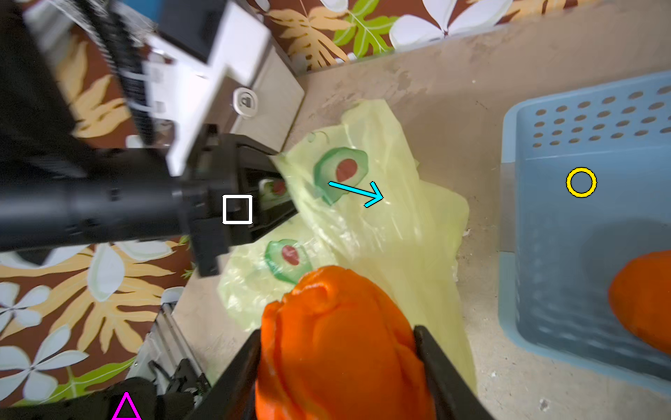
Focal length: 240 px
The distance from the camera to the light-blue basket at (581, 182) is 248 millimetres.
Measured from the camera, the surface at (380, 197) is 160 millimetres away.
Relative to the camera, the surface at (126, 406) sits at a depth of 331 millimetres.
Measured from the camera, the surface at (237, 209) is 134 millimetres away.
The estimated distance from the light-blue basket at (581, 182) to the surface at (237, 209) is 337 millimetres.
